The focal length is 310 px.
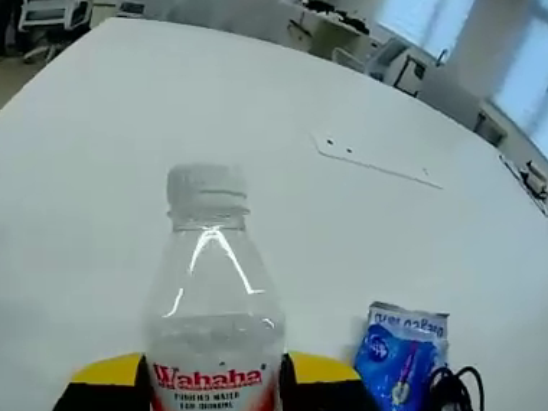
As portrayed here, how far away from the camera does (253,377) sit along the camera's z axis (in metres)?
0.085

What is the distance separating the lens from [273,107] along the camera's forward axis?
1.575ft

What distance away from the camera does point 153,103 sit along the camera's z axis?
14.68 inches

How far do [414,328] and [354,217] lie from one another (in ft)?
0.491

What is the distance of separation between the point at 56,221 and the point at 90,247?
41 millimetres

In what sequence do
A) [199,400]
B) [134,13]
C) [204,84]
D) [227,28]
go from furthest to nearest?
[134,13], [227,28], [204,84], [199,400]

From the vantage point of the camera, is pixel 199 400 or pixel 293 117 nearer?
pixel 199 400

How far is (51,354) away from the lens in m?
0.134

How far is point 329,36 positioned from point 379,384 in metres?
3.463

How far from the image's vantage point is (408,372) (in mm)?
192

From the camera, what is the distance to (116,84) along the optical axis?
38.3 cm

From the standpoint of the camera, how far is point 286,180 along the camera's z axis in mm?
344

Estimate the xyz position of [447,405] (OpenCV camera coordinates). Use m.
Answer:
(0.169, 0.172, 0.198)

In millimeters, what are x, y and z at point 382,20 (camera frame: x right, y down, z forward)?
(1640, -2554, 3522)

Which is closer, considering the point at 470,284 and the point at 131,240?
the point at 131,240

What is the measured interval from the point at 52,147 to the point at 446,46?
11.988 feet

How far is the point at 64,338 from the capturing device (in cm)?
14.5
